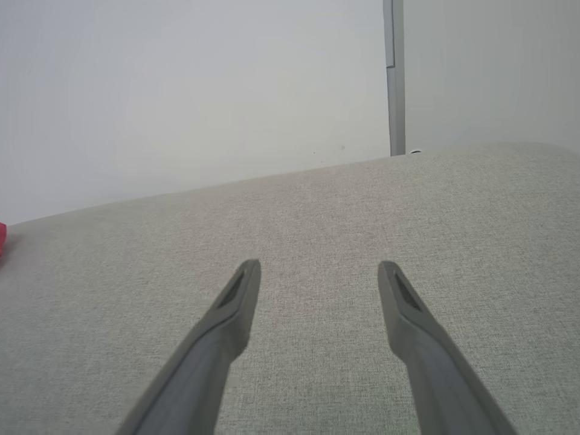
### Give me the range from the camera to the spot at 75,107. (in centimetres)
About 65.5 centimetres.

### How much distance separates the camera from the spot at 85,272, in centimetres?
Close to 35.3 centimetres.

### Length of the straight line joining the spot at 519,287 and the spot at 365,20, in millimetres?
Around 518 millimetres.

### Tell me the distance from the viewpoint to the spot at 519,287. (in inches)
Maybe 8.1 inches.

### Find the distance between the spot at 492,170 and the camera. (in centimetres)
34.8 centimetres or so.

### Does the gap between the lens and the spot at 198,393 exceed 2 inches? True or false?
True

